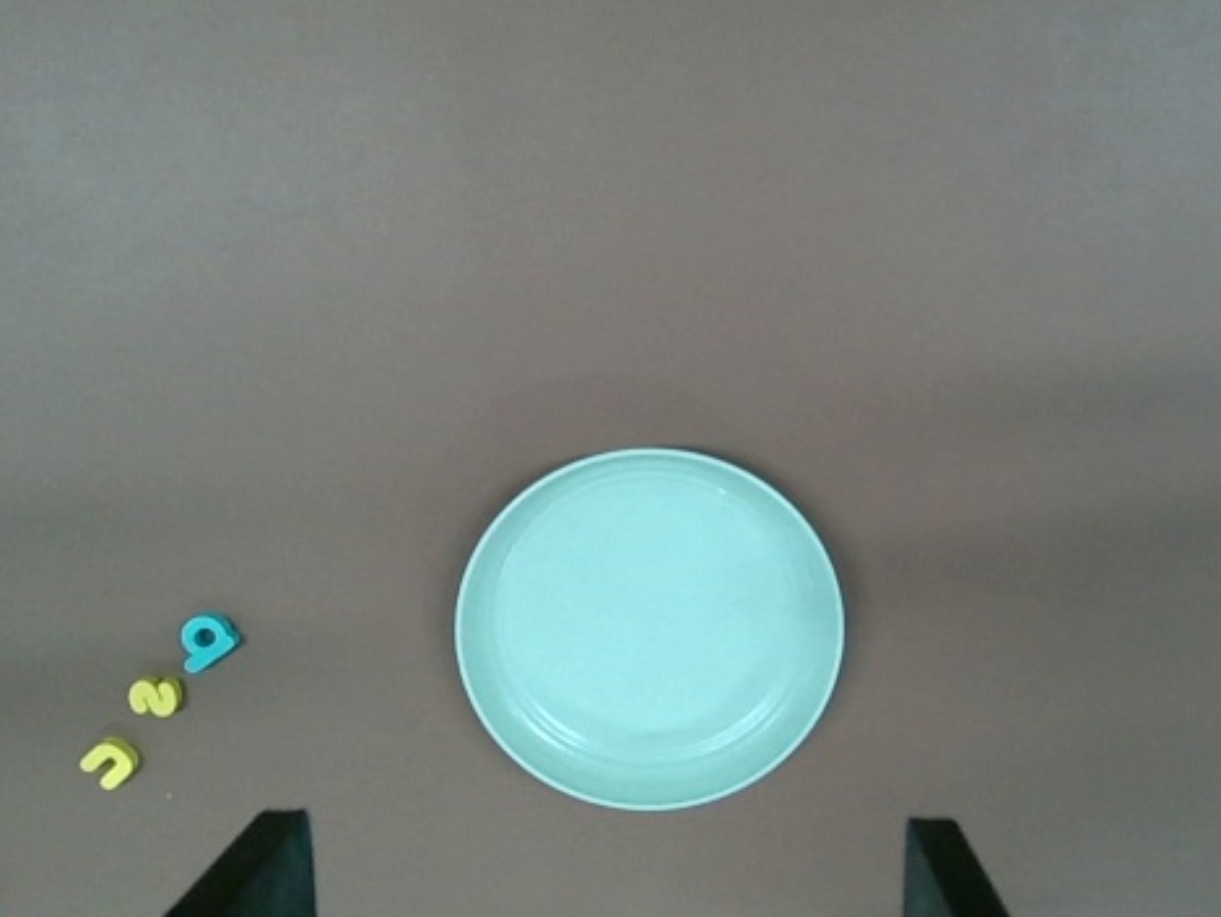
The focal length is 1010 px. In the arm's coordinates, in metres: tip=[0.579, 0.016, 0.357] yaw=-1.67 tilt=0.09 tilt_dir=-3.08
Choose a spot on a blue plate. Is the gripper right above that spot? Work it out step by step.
Blue plate: pixel (653, 614)
Going straight down, the gripper lands at: (644, 455)
Error right in the picture ~ 0.003 m
Error up in the picture ~ -0.089 m
Picture right, in the arm's axes = (cos(yaw), sin(yaw)) = (cos(-1.67), sin(-1.67)) = (-0.099, -0.995)
Picture up, in the arm's axes = (-sin(yaw), cos(yaw)) = (0.995, -0.099)
Move = error right * picture right + error up * picture up = 0.003 * (-0.099, -0.995) + (-0.089) * (0.995, -0.099) = (-0.089, 0.006) m
New position = tip + move = (0.579, 0.016) + (-0.089, 0.006) = (0.490, 0.022) m
Distance to move = sqrt((-0.089)**2 + 0.006**2) = 0.089 m
Lined up (within 0.02 m)? 0.089 >= 0.02, so no
